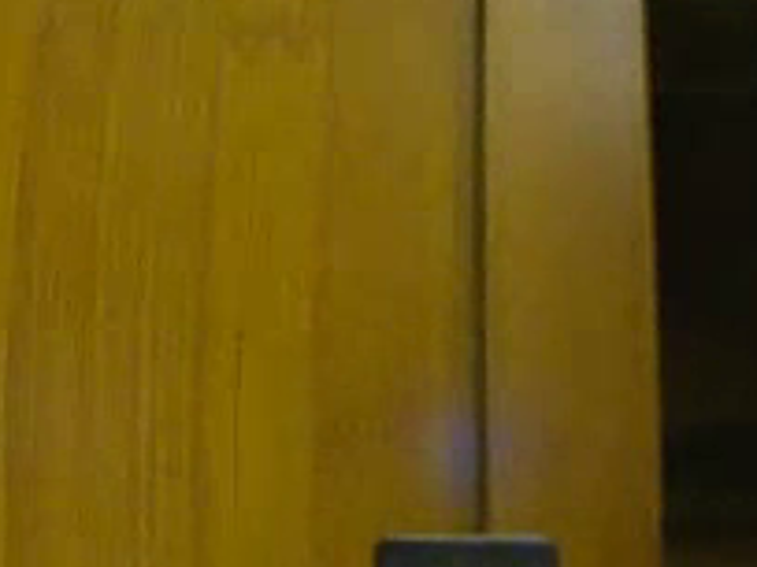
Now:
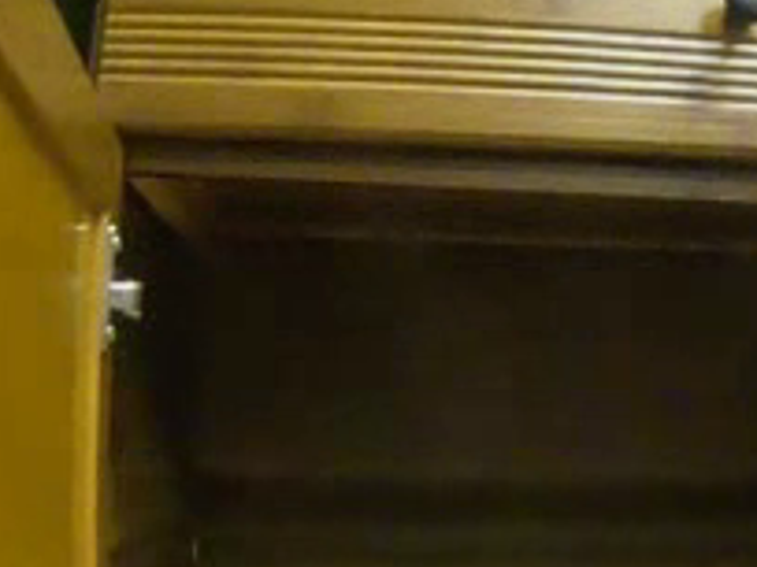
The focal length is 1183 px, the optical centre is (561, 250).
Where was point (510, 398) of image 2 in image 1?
hidden
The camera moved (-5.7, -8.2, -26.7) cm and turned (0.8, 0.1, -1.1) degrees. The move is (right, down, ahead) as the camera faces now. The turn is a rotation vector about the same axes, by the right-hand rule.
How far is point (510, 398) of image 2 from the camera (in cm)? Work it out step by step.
In image 1: hidden, so can't triangulate
Depth ≈ 79.7 cm
